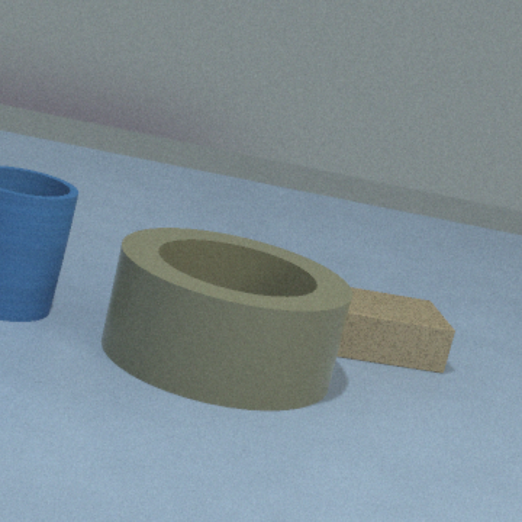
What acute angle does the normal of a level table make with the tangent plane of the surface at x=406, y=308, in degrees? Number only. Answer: 90
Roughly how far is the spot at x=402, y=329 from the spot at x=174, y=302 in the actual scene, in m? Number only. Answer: 0.153
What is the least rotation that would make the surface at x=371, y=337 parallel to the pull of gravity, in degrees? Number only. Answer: 0
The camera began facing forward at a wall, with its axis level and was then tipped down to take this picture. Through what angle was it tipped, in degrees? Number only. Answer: 16
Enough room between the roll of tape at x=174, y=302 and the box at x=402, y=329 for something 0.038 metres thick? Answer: no
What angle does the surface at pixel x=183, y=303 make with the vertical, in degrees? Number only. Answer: 0
